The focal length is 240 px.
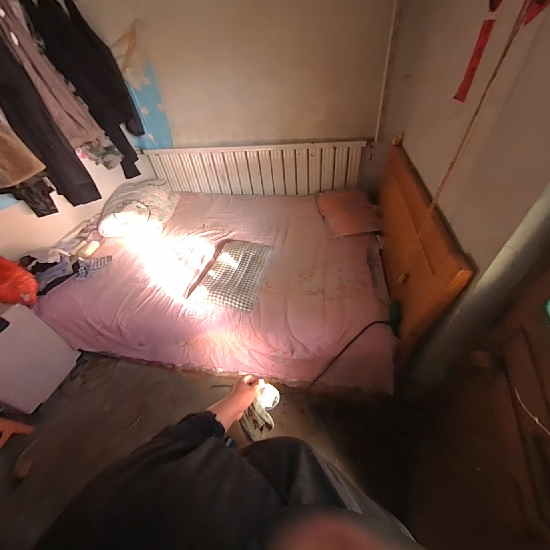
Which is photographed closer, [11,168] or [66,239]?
[11,168]

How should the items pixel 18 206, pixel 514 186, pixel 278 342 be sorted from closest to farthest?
pixel 514 186 → pixel 278 342 → pixel 18 206

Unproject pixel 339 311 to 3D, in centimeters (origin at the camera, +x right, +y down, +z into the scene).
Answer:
(31.8, 17.9, 117.3)

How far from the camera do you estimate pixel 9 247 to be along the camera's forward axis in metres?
1.342

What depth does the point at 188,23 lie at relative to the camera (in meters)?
1.571

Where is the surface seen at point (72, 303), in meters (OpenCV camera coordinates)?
(-1.133, 0.162, 1.347)

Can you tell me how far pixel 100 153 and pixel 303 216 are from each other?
5.108 ft

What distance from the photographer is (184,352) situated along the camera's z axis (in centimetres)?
132.3

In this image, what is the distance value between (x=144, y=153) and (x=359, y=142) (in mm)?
1772

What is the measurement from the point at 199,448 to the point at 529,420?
68.0cm

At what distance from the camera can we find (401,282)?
110.0 centimetres

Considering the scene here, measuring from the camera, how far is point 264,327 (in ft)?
3.818

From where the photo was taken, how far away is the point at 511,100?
0.642 m

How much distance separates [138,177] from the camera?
2.068m

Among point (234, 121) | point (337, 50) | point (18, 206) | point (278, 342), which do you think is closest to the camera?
point (278, 342)

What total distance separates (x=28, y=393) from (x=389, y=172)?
251.3cm

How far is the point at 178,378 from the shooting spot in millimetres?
1530

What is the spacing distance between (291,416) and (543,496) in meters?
1.064

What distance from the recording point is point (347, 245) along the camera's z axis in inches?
61.91

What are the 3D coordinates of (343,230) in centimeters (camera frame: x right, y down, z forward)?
(50.8, -32.8, 176.2)

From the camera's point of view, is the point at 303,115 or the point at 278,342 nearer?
the point at 278,342

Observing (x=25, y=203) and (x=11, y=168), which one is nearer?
(x=11, y=168)

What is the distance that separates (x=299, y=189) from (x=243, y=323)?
1.432m
